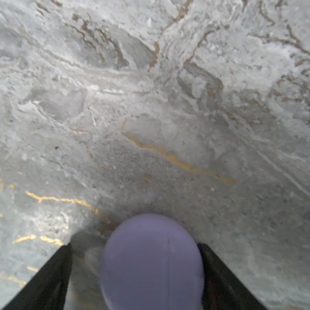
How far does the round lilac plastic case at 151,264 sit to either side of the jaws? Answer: Right: 0.9 cm
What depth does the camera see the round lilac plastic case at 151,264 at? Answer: 7.6 cm
